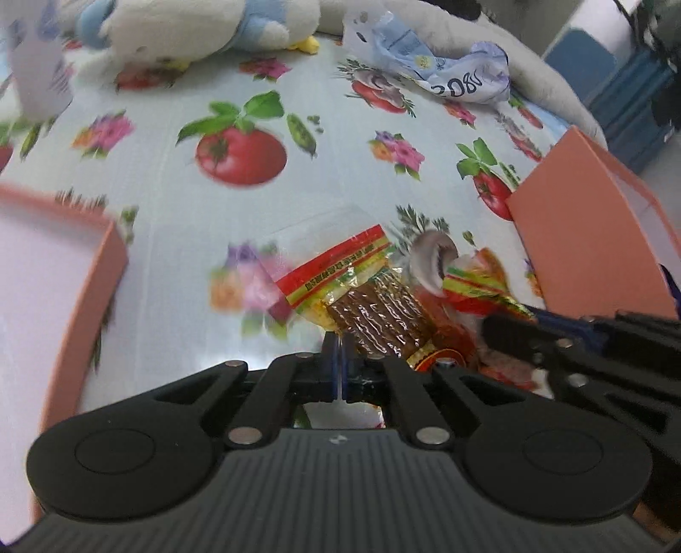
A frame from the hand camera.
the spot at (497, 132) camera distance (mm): 390
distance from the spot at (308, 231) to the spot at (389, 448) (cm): 16
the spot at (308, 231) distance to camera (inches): 8
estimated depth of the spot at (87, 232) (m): 0.14
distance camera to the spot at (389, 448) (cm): 5
